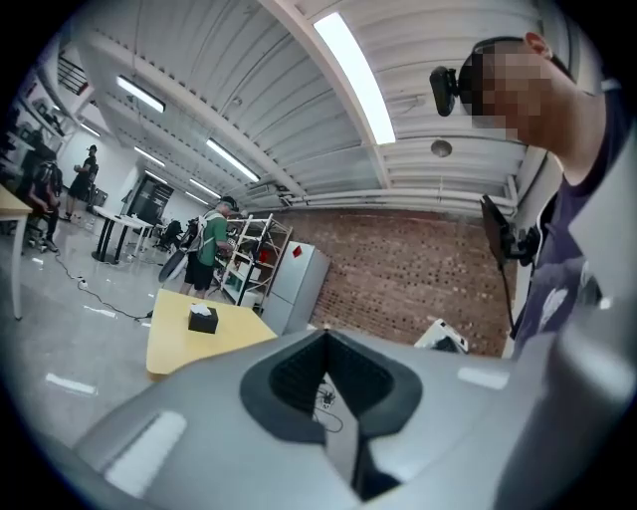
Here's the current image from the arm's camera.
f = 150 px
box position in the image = (203,319)
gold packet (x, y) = can't see any gold packet
